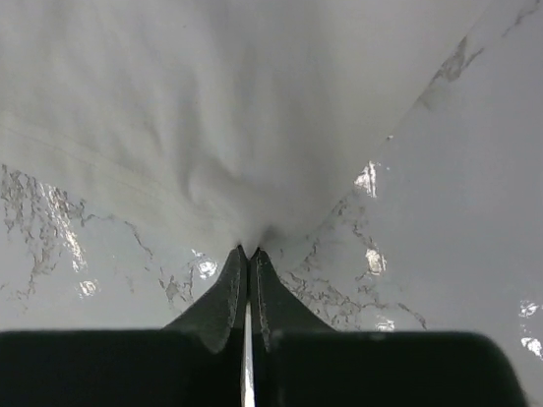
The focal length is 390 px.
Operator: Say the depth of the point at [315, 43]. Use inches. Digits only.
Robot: 5.0
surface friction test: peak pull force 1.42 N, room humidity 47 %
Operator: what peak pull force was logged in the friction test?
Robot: The logged peak pull force was 1.42 N.
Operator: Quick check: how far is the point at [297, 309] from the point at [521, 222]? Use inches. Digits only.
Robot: 4.0
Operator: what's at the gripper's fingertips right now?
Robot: the edge of a white cloth
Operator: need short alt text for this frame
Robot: Black gripper at a white cloth on a marbled surface
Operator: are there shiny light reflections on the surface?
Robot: Yes, several bright glints show up on it.
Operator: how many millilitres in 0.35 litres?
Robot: 0.35 litres is 350 millilitres.
